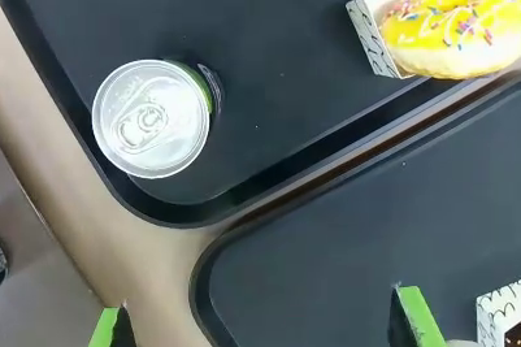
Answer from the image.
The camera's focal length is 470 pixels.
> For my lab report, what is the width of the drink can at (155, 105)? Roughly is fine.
5 cm.
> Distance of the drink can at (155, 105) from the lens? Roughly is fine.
20 cm.
